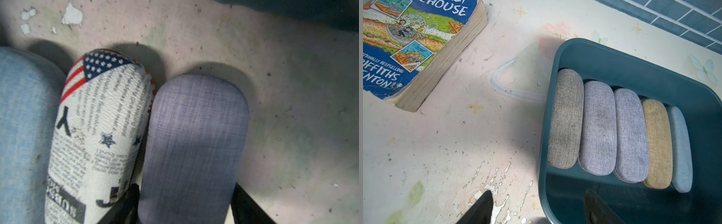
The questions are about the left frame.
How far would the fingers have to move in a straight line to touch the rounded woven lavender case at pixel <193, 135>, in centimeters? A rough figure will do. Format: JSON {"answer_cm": 5}
